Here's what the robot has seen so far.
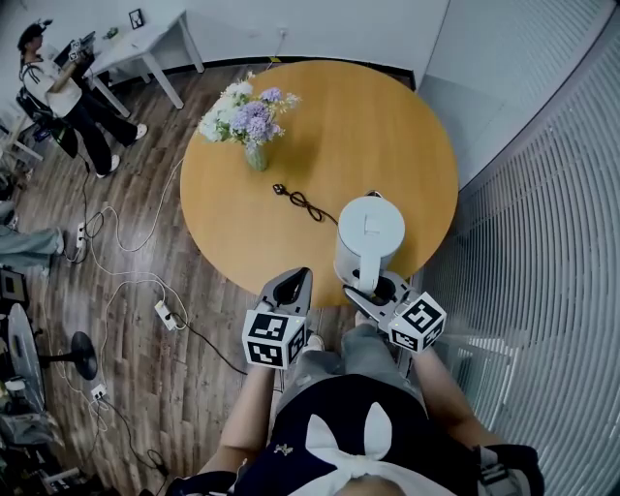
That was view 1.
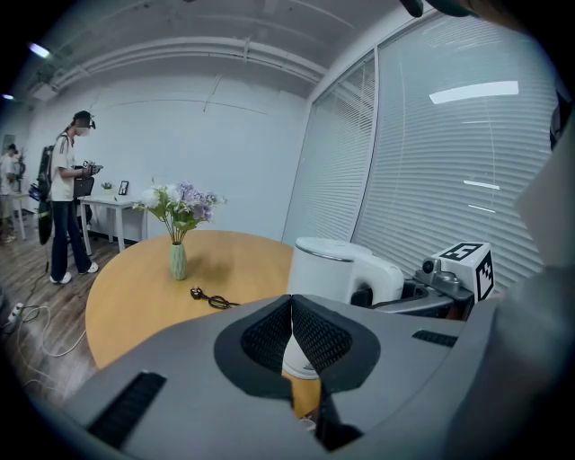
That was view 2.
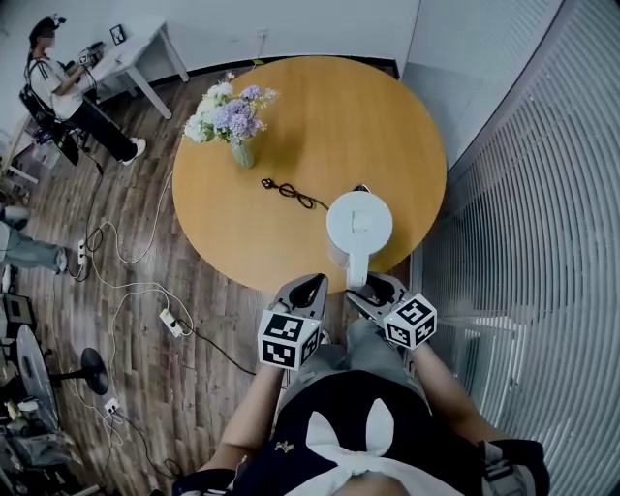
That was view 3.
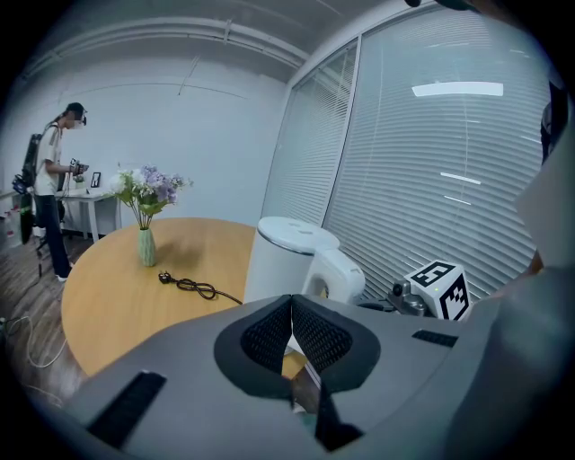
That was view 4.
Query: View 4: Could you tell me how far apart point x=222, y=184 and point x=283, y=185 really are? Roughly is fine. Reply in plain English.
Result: Going straight from point x=222, y=184 to point x=283, y=185 covers 79 centimeters.
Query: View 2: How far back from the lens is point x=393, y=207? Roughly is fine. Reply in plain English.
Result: Looking through the camera, point x=393, y=207 is about 51 centimeters away.
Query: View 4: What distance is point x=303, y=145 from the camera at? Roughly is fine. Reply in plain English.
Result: The estimated depth of point x=303, y=145 from the camera is 101 centimeters.
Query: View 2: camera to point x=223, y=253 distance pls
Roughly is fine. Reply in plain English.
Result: From the look of it, point x=223, y=253 is 62 centimeters from the camera.
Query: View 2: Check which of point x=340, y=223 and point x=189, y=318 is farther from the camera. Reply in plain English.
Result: Seen from the camera, of point x=340, y=223 and point x=189, y=318 the further one is point x=340, y=223.
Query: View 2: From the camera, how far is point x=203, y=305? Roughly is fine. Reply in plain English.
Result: From the lens, point x=203, y=305 is about 32 centimeters away.
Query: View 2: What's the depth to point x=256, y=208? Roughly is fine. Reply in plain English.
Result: In camera coordinates, point x=256, y=208 has a depth of 167 centimeters.
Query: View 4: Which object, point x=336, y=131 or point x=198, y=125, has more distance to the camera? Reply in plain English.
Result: Comparing point x=336, y=131 with point x=198, y=125, the object at greater depth is point x=198, y=125.
